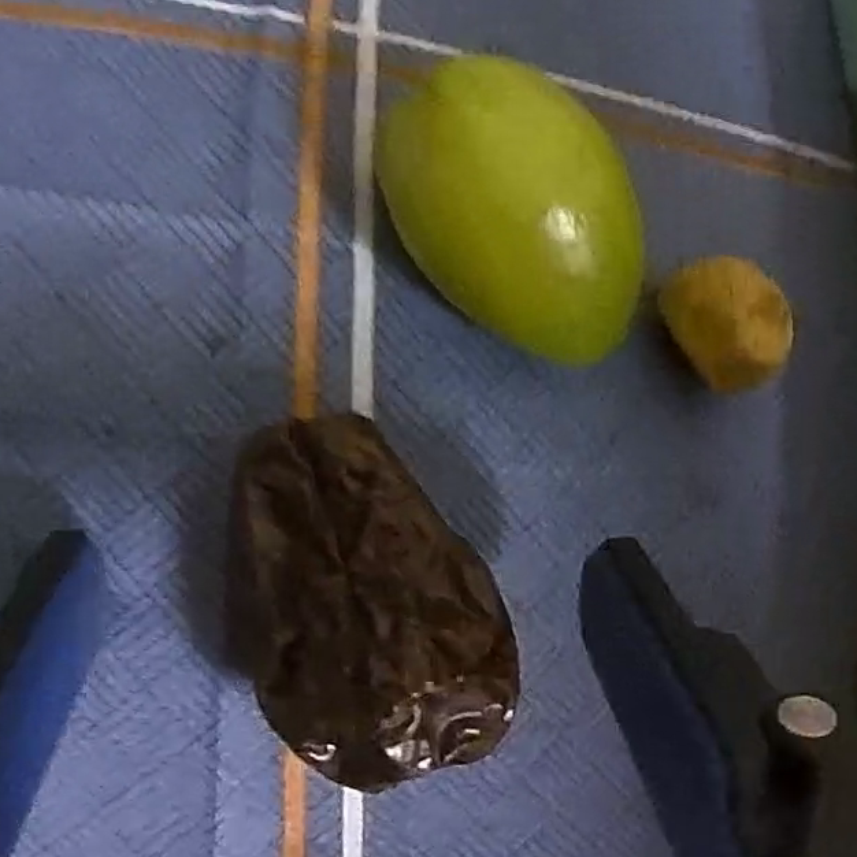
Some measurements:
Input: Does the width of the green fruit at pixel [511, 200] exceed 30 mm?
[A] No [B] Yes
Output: B
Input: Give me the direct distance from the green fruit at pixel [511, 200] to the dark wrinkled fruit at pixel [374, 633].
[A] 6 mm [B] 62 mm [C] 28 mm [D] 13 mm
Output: B
